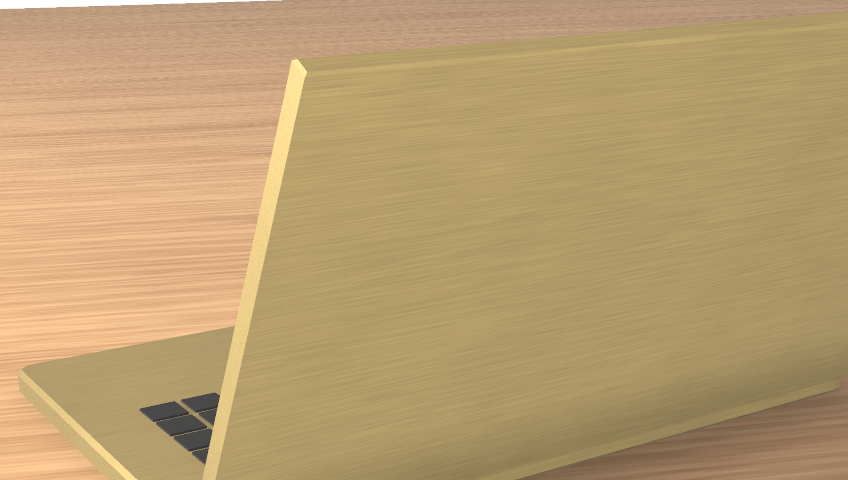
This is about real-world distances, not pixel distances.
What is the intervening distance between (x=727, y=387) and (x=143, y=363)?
0.882 ft

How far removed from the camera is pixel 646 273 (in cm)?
49.8

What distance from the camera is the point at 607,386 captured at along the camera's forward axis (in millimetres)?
538

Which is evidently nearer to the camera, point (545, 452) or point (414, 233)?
point (414, 233)

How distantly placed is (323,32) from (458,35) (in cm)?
23.1

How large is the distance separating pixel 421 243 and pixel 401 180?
30 mm

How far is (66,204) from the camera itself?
104.9cm

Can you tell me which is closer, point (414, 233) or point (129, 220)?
point (414, 233)

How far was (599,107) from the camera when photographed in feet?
1.391

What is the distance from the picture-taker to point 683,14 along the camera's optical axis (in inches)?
97.34

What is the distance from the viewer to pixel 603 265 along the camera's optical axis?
482 mm

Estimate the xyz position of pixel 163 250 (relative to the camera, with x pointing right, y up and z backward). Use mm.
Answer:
(-170, -7, -911)

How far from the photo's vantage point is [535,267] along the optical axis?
0.462 m

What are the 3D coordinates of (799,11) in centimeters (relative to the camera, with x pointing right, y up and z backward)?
(67.0, 40.8, -249.4)

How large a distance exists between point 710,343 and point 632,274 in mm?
79

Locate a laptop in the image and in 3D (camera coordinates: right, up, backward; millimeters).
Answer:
(508, 264), at (27, -8, -454)

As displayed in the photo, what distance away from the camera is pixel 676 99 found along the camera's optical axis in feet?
1.444

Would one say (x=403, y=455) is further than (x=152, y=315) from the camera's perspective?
No
